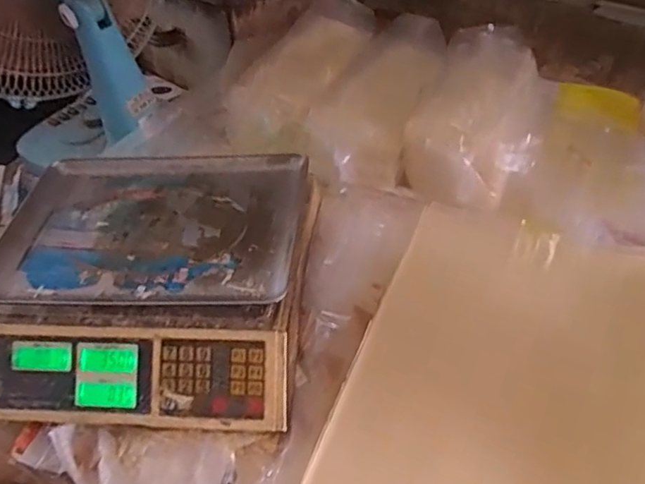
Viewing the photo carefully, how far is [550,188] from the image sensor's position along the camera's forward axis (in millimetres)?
729

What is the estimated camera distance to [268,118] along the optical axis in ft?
2.517

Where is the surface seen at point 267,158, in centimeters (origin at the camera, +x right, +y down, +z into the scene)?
(-6.9, -10.5, 68.8)

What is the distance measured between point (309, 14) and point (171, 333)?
56.7 cm

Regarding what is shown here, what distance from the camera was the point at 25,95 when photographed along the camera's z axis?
2.659 feet

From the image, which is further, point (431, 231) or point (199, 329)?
point (431, 231)

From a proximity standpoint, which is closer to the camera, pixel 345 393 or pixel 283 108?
pixel 345 393

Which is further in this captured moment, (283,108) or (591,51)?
(591,51)

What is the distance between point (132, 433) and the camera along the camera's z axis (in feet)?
1.852

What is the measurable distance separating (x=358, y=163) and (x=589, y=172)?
31.9 centimetres

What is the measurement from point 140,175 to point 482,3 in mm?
841

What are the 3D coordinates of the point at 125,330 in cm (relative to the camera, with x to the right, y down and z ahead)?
(-19.9, 9.0, 56.4)

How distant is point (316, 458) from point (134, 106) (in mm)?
547

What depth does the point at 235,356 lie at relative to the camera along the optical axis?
544mm

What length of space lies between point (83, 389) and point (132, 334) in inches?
2.99

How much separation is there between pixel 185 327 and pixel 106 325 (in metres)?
0.084

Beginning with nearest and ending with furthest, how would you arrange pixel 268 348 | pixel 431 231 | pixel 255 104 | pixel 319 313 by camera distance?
pixel 268 348
pixel 319 313
pixel 431 231
pixel 255 104

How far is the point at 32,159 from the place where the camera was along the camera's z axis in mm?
883

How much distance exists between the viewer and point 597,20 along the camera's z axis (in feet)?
3.581

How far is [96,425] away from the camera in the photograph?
1.874ft

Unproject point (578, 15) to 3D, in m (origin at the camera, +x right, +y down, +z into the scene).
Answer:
(0.546, -0.484, 1.129)

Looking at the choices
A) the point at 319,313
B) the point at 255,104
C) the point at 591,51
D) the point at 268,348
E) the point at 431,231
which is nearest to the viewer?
the point at 268,348

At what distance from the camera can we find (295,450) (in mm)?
528
